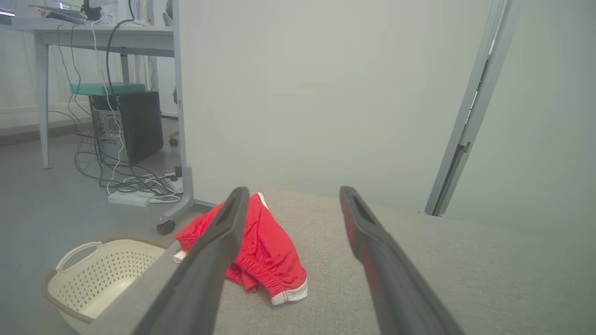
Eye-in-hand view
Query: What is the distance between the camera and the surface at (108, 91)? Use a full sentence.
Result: The surface at (108, 91) sits 121.5 cm from the camera.
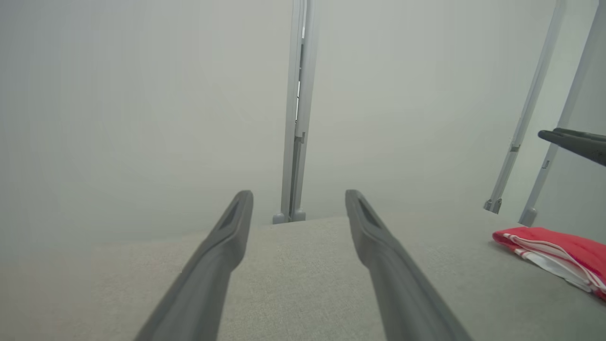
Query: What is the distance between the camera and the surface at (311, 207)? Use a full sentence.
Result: The surface at (311, 207) sits 81.0 cm from the camera.
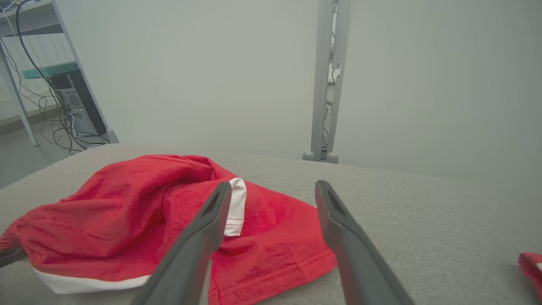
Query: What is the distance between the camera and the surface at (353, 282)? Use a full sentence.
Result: The surface at (353, 282) sits 6.1 cm from the camera.
